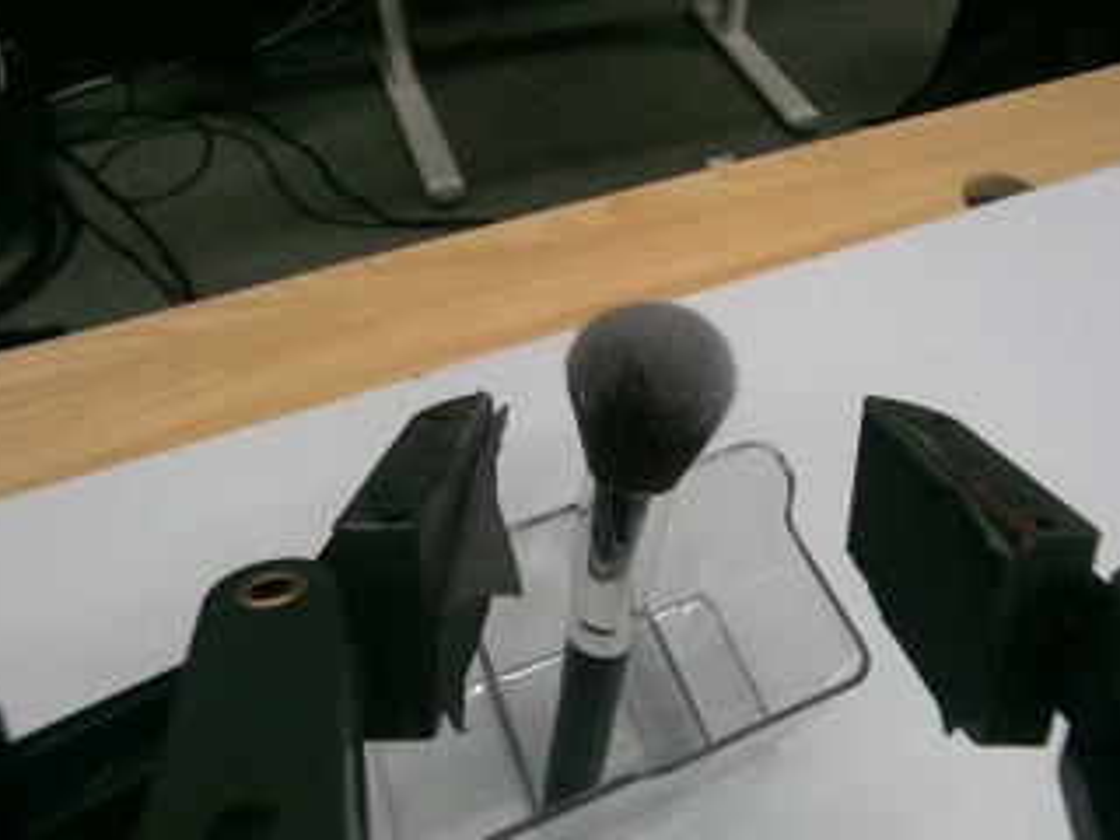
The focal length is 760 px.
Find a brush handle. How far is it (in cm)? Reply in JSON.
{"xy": [589, 673], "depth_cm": 18.8}
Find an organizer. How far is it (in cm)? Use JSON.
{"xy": [747, 649], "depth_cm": 26.0}
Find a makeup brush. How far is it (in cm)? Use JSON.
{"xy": [649, 365], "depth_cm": 14.5}
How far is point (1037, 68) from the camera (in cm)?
130.4
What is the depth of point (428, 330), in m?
0.37
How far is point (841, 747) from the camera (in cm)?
24.8
